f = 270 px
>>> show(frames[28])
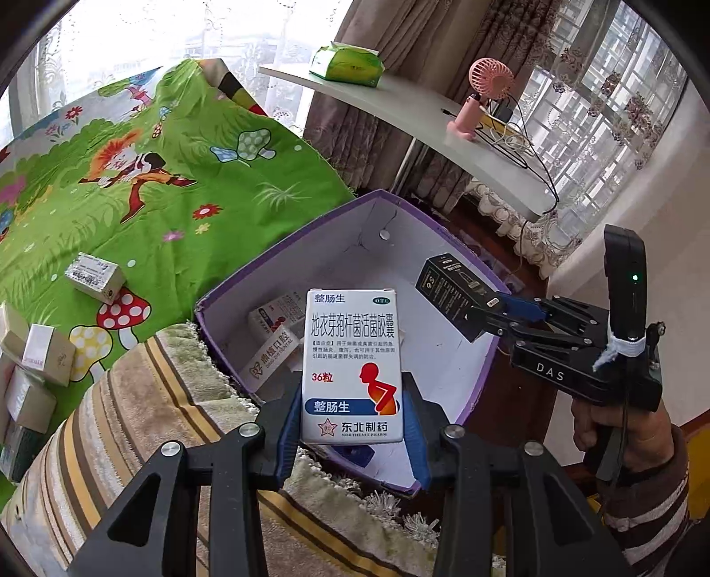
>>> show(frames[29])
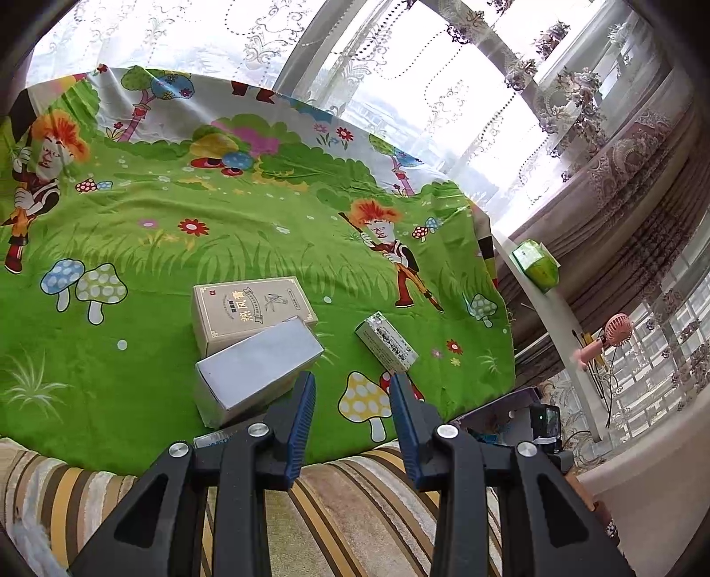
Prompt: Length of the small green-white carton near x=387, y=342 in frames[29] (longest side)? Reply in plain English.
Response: From one end to the other, the small green-white carton near x=387, y=342 in frames[29] is roughly 0.074 m.

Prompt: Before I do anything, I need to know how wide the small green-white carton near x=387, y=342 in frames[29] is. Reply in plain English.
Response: Edge to edge, the small green-white carton near x=387, y=342 in frames[29] spans 0.039 m.

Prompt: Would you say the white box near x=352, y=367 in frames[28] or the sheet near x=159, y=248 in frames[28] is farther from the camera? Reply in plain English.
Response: Given the white box near x=352, y=367 in frames[28] and the sheet near x=159, y=248 in frames[28], the farther one from the lens is the sheet.

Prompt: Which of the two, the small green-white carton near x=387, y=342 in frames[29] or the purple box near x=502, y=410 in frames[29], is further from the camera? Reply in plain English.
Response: Given the small green-white carton near x=387, y=342 in frames[29] and the purple box near x=502, y=410 in frames[29], the farther one from the lens is the purple box.

